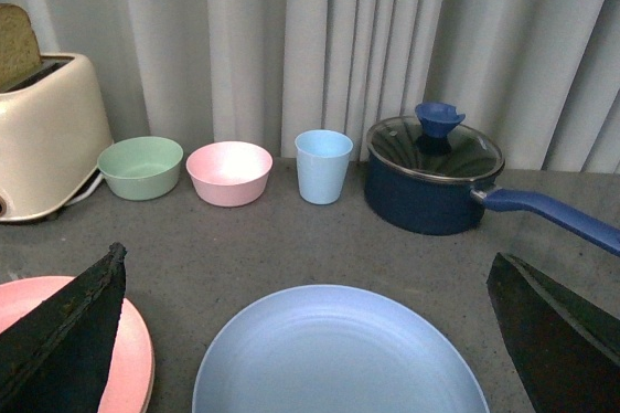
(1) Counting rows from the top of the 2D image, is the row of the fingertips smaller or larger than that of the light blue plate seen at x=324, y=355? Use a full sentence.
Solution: The row number is smaller for the fingertips.
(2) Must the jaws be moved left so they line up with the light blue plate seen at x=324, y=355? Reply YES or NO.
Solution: NO
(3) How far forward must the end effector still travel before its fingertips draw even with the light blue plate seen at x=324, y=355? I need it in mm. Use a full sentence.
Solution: The approach-axis offset between the TCP and the light blue plate seen at x=324, y=355 is 178 mm.
